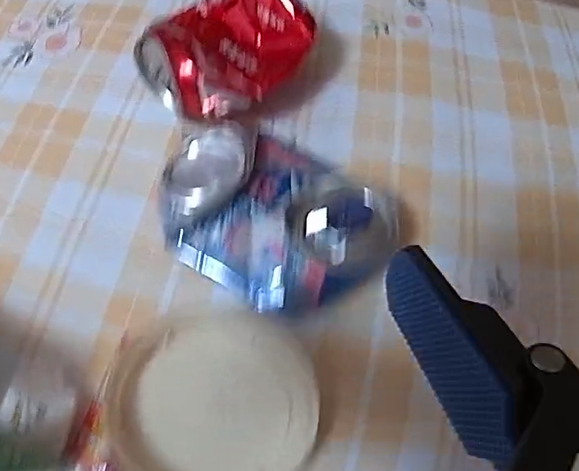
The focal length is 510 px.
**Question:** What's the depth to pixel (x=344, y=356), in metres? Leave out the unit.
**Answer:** 0.240

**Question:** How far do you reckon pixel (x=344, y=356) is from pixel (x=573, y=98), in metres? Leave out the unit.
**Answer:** 0.245

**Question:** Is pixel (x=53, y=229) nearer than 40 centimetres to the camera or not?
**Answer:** Yes

